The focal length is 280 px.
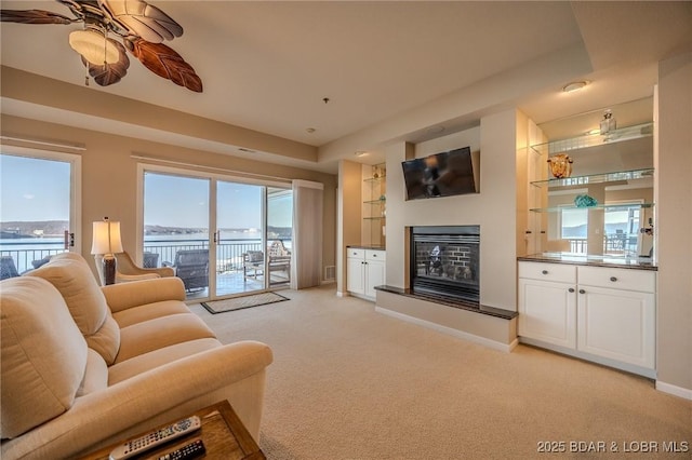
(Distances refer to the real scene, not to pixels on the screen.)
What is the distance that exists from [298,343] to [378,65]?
2.77 meters

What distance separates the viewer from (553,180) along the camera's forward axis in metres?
2.92

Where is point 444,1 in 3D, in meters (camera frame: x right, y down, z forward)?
(0.65, -1.50, 1.81)

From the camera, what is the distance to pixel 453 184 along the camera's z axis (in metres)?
3.26

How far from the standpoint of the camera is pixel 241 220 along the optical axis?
4.79m

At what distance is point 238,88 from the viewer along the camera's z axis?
294 cm

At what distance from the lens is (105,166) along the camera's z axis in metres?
3.45

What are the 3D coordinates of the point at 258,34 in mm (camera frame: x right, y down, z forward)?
(-674, -1520, 2141)

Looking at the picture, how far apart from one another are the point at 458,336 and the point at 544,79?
2.55m

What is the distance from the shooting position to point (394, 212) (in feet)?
13.0

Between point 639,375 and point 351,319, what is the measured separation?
2.62m

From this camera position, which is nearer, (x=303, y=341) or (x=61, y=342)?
(x=61, y=342)

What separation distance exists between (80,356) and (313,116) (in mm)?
3310

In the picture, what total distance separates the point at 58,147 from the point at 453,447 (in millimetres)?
4675

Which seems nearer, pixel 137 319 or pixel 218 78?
pixel 137 319

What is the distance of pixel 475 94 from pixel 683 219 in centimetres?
189

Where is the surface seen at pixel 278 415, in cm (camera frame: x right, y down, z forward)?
(-43, 117, 174)

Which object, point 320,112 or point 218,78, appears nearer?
point 218,78

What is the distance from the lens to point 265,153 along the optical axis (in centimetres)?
441

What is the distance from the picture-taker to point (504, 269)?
2848 millimetres

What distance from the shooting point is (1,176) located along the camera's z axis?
2.94 m

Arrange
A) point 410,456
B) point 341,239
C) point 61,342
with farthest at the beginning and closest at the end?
point 341,239
point 410,456
point 61,342

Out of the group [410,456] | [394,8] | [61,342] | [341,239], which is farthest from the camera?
[341,239]
